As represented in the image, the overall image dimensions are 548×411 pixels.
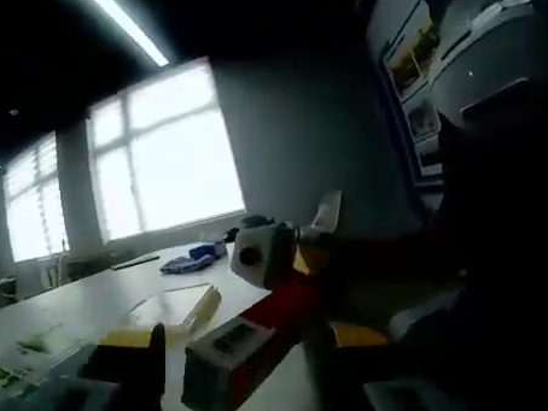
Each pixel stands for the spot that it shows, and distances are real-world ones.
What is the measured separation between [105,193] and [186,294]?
252.0 cm

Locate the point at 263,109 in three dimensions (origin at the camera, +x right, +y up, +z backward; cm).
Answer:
(-8.4, 90.7, -227.8)

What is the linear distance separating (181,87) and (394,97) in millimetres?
2041

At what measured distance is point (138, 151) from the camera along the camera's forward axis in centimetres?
233.4

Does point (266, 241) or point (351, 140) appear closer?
point (266, 241)

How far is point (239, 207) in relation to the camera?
2312 millimetres

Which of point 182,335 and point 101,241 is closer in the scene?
point 182,335

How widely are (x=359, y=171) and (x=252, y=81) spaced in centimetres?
132.9

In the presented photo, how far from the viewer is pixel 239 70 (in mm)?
2284

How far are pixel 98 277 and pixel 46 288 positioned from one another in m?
1.802

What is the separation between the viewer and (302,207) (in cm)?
227.1

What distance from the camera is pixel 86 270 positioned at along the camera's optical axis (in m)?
2.105

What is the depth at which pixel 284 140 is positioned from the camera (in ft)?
7.458

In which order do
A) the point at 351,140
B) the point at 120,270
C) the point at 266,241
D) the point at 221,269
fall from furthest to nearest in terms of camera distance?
the point at 351,140, the point at 120,270, the point at 221,269, the point at 266,241

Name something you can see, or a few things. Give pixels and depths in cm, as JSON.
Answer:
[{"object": "red box", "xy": [243, 345], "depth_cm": 9.3}, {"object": "yellow-edged tray", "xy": [175, 309], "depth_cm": 40.2}]

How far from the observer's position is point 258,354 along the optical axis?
3.74 inches

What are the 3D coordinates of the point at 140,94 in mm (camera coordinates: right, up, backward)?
(-1434, 1231, -2323)

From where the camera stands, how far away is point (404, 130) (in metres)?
1.813
